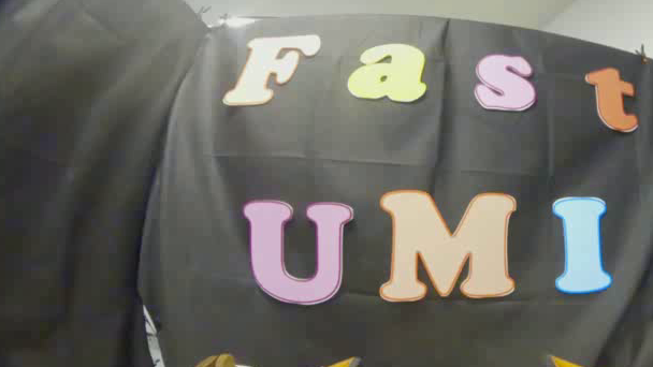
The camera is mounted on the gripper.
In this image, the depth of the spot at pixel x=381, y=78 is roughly 1131mm.
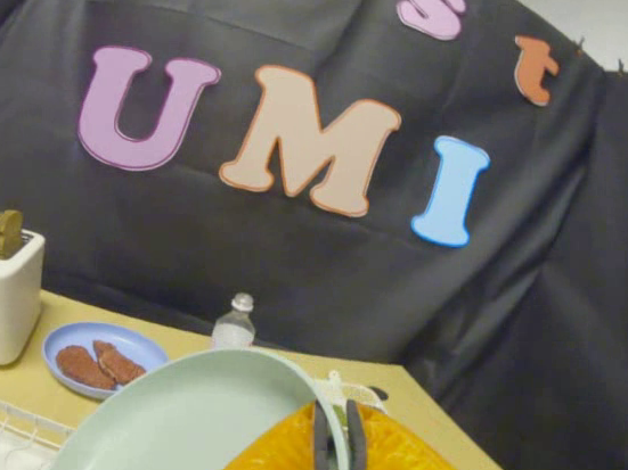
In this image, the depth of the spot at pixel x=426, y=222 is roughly 943mm.
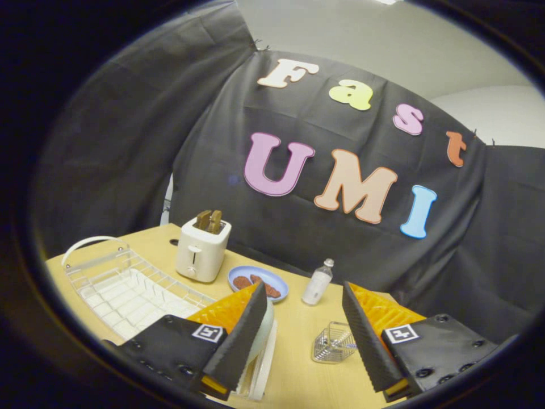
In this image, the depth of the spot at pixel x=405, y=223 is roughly 783mm.
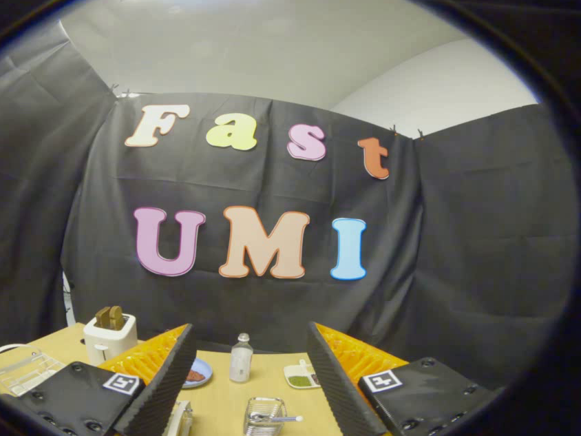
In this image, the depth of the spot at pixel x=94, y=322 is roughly 377mm.
